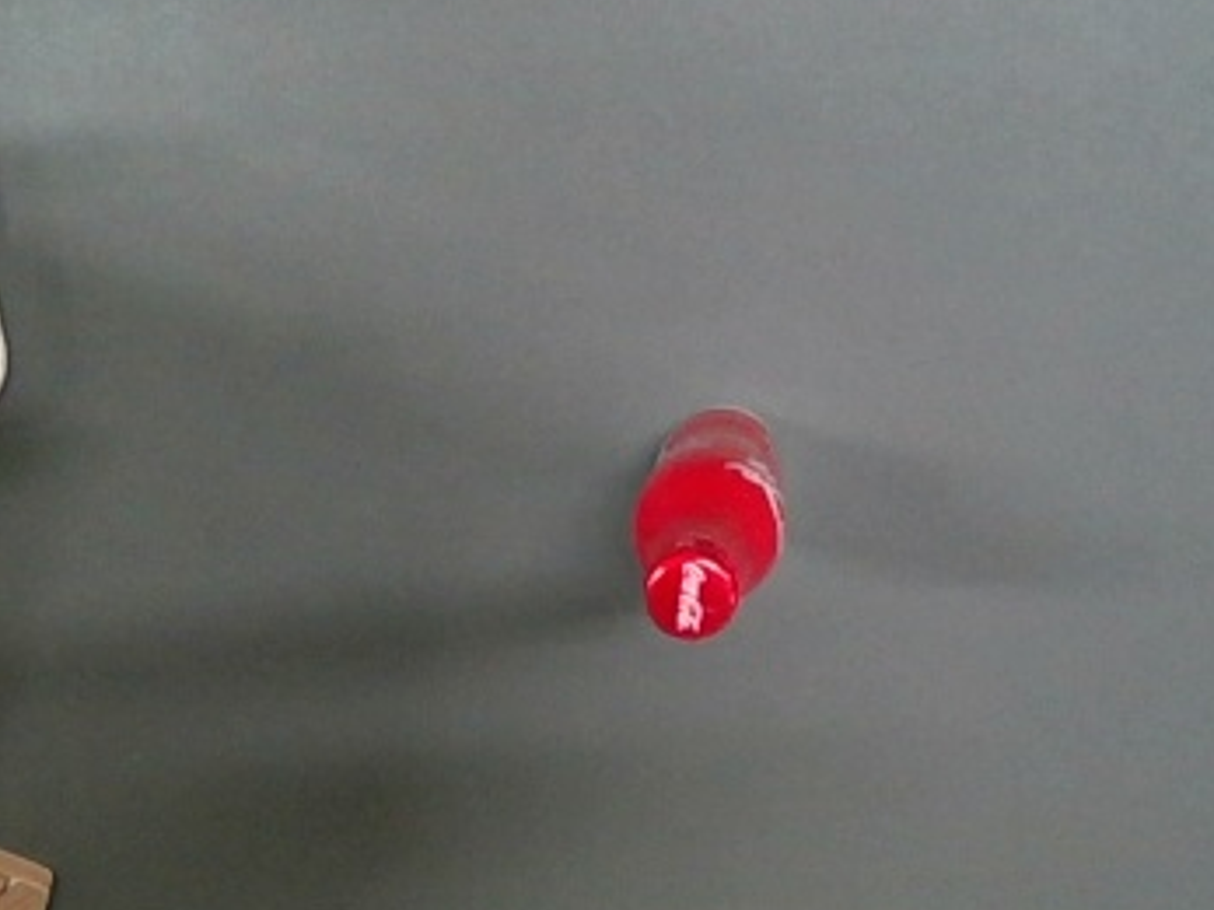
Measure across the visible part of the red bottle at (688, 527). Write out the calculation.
True span ≈ 5.1 cm
Endpoints: (635, 537), (780, 512)
Span in pixels = √((780 − 635)² + (537 − 512)²) = 147 px
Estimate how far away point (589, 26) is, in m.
0.540
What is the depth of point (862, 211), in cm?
55.0
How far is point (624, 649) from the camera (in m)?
0.600
